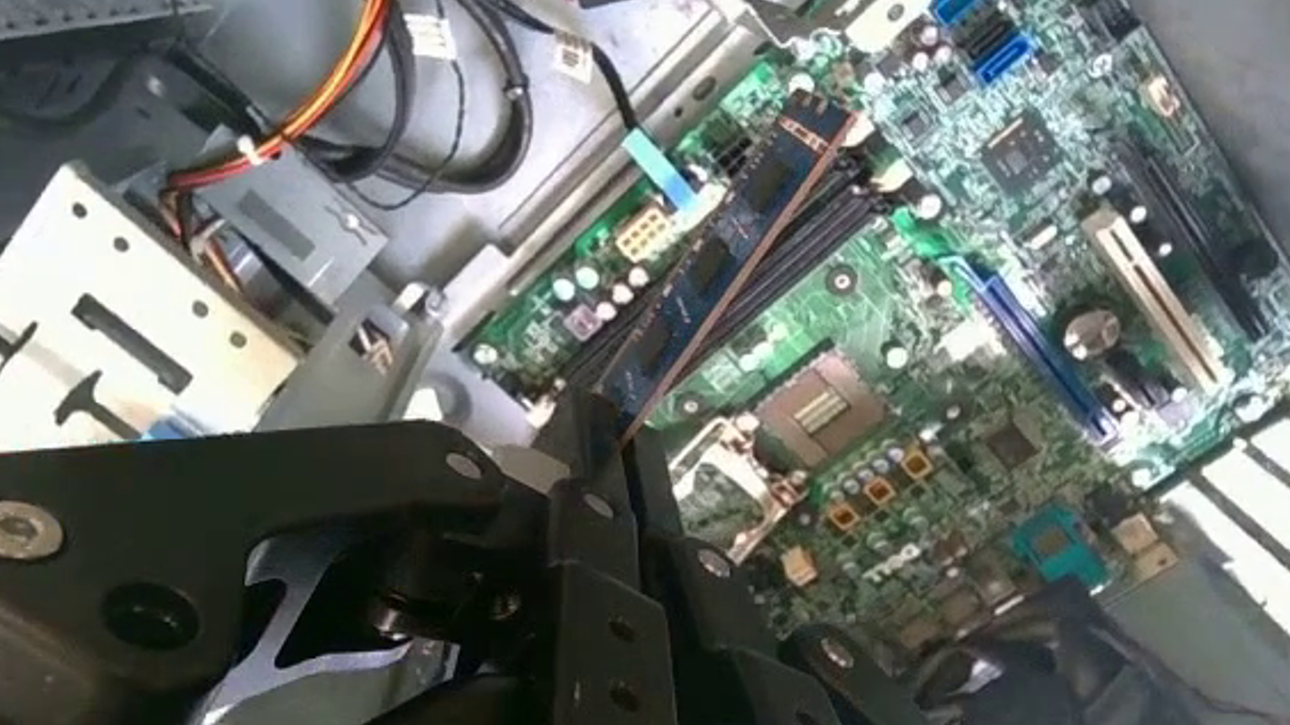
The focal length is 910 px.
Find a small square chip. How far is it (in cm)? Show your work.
Position in the image: (1021, 154)
Endpoints: (1002, 128), (1042, 179)
Size in pixels = sqrt((1042 - 1002)**2 + (179 - 128)**2) = 65 px
Actual size ~ 2.3 cm
Depth = focal length * actual size / size in pixels = 910 * 2.3 / 65 = 32.2 cm
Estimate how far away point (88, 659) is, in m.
0.06
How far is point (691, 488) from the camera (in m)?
0.38
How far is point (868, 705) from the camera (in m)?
0.10
